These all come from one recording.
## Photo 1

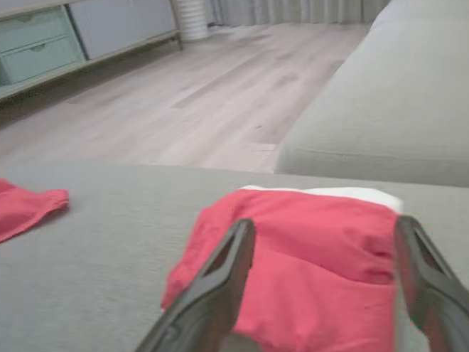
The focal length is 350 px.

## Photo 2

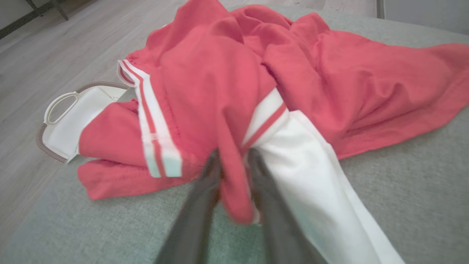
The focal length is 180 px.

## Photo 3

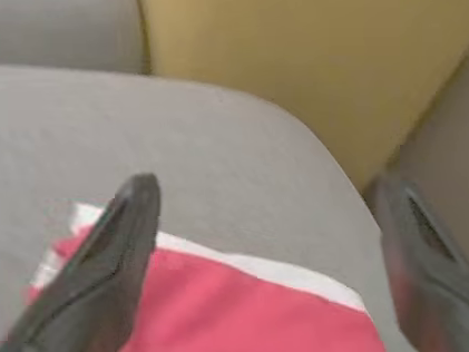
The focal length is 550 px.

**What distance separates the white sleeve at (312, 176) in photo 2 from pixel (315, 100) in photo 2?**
0.05 meters

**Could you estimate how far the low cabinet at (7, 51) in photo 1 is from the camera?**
2.08 meters

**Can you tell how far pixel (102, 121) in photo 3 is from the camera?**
0.33 meters

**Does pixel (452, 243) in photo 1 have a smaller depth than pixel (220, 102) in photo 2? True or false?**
false

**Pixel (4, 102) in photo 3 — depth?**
0.32 meters

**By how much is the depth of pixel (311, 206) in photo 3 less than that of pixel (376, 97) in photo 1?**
0.31 meters

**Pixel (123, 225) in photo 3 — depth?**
0.10 meters

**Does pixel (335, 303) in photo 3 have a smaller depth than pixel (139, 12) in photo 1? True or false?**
true

